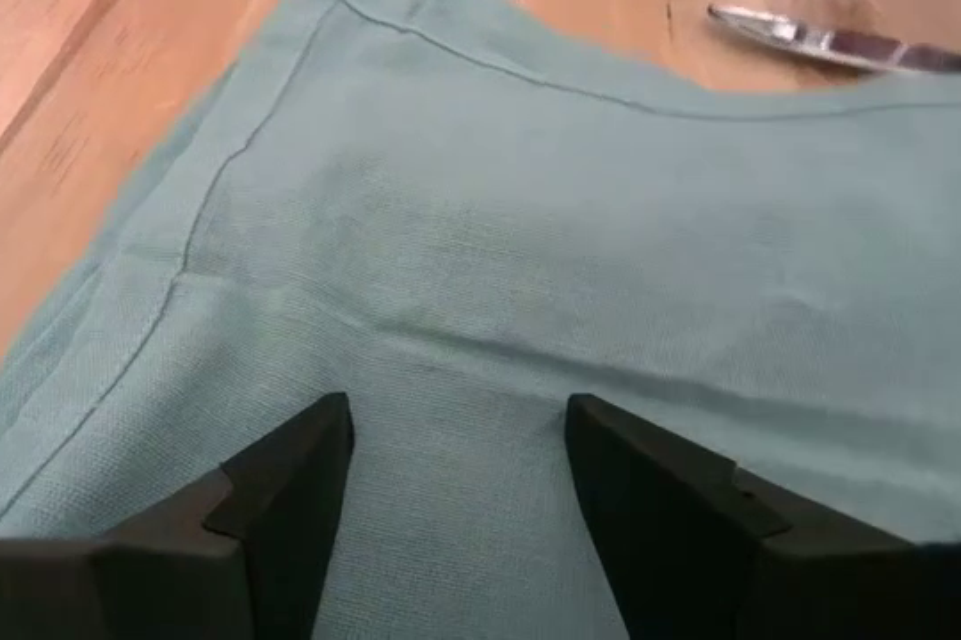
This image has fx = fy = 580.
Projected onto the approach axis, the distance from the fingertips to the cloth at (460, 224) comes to 3.6 centimeters.
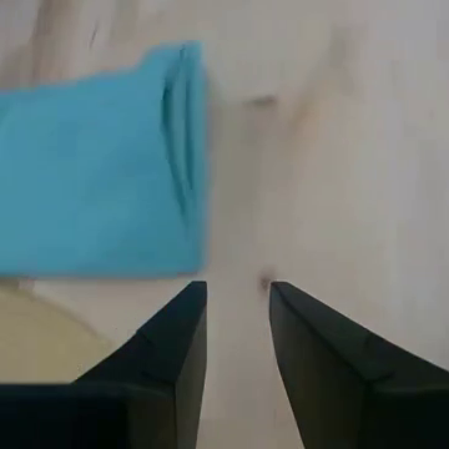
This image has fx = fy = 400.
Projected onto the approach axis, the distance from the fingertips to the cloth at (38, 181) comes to 13.8 centimeters.
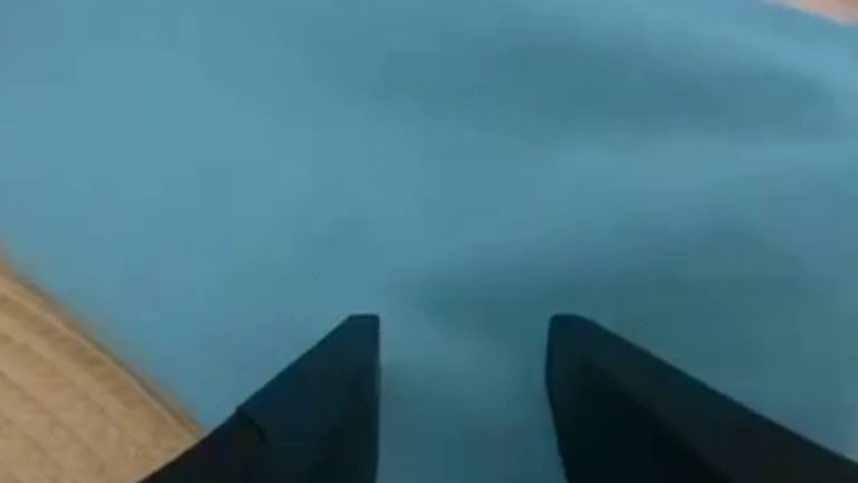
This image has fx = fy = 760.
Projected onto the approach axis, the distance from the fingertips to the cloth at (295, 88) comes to 5.7 centimeters.
